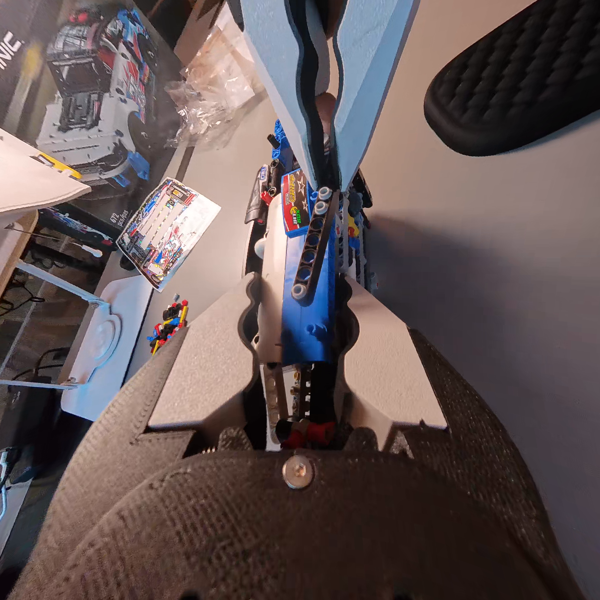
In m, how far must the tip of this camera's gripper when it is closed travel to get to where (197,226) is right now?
0.30

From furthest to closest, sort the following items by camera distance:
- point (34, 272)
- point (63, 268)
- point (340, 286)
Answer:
point (63, 268)
point (34, 272)
point (340, 286)

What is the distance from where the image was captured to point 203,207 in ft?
1.31

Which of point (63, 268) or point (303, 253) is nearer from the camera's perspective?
point (303, 253)

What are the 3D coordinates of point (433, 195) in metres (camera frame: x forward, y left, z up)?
(0.227, -0.120, 0.095)

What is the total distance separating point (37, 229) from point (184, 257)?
2.22m

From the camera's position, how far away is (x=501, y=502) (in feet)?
0.16

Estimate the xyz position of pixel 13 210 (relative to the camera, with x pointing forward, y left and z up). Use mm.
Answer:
(273, 310, 97)

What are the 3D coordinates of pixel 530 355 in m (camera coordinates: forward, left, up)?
(0.159, -0.146, -0.035)

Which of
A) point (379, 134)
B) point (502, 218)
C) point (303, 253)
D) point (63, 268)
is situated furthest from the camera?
point (63, 268)

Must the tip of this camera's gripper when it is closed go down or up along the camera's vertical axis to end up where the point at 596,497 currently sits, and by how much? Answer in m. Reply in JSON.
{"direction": "down", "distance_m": 0.115}

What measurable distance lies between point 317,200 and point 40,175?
0.44 metres

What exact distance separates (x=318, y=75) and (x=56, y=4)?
553mm

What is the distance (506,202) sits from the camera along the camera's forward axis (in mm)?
196

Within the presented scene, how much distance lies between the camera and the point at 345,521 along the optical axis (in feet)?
0.14

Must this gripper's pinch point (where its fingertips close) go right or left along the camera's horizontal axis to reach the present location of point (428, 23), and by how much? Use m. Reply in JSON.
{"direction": "right", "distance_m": 0.154}

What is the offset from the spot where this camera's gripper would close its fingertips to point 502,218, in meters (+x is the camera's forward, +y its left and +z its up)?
(0.041, -0.155, 0.048)

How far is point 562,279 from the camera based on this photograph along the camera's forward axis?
0.538ft

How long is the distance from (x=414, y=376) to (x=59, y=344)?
2914 mm

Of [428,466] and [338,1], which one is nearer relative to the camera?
[428,466]

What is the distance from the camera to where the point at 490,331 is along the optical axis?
0.17 m

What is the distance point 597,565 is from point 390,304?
16.8cm

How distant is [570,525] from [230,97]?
2.010ft

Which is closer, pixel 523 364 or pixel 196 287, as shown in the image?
pixel 523 364

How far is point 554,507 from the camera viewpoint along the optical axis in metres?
0.13

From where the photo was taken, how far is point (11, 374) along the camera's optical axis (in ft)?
7.84

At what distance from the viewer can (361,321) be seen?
3.83 inches
